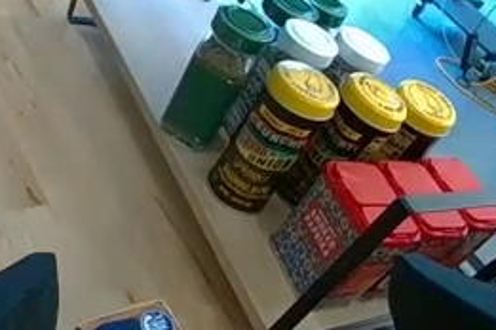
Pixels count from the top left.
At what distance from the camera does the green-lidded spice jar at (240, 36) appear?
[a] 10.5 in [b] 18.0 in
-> b
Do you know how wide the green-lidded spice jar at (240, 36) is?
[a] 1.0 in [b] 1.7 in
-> b
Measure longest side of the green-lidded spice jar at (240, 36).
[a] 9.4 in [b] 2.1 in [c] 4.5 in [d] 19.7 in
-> c
